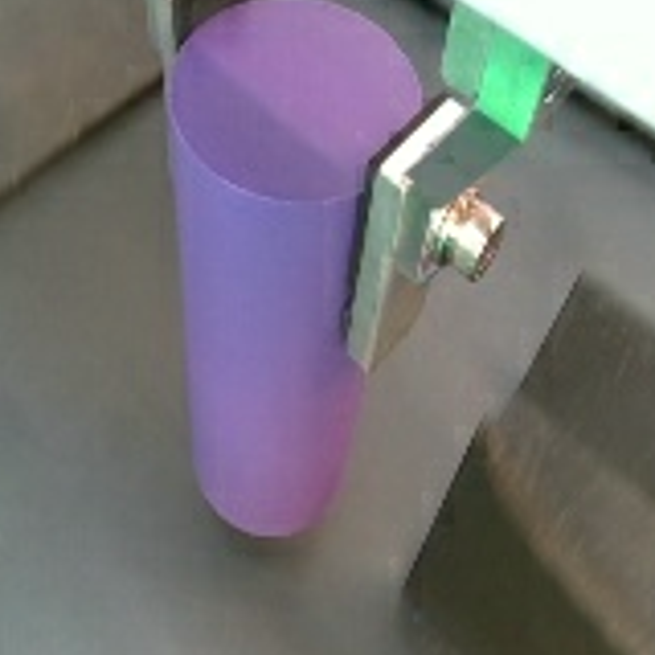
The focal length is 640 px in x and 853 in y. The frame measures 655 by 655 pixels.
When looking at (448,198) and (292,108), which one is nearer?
(448,198)

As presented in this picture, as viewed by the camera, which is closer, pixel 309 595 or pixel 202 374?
pixel 202 374

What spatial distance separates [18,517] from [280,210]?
146 millimetres

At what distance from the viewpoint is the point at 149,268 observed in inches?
10.59

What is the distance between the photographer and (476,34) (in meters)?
0.109

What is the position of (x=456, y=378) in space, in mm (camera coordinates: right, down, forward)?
(50, 15, 263)

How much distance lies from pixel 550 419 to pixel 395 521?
0.068 metres

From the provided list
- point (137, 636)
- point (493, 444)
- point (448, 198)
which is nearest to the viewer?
point (448, 198)

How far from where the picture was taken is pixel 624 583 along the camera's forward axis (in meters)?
0.223

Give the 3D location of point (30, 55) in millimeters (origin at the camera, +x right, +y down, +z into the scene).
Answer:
(-133, -92, 276)

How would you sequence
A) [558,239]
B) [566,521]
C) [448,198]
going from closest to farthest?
[448,198]
[566,521]
[558,239]

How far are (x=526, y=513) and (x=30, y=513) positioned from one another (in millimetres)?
159

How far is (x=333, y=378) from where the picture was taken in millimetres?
162

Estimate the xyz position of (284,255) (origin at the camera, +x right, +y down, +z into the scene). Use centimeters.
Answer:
(-0.9, -1.1, 13.0)

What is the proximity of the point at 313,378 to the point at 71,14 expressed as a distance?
211 millimetres

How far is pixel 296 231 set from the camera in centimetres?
12.6

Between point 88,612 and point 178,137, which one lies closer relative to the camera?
point 178,137

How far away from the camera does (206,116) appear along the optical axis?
0.133 meters

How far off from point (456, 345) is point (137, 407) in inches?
5.11

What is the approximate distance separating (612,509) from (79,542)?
0.186 m

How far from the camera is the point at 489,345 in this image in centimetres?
27.3

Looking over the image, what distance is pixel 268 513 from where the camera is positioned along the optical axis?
196 millimetres

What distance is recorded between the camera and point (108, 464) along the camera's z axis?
8.81 inches
